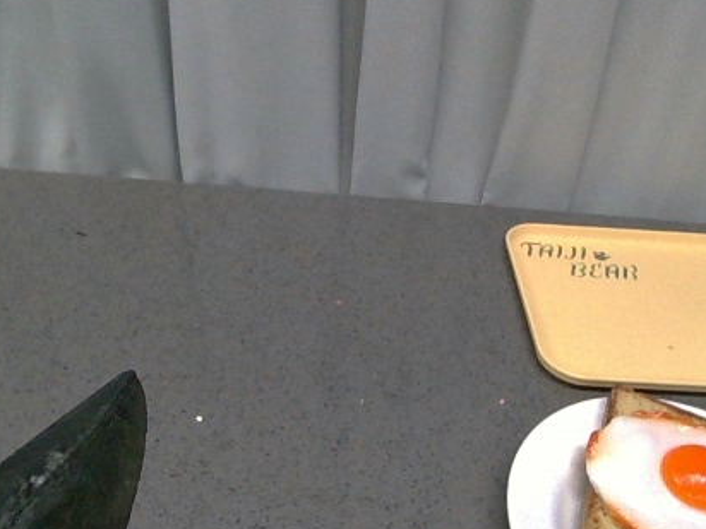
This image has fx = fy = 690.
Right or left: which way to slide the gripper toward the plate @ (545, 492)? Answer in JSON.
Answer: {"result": "right"}
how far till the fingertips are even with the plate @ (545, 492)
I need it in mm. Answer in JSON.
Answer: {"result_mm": 201}
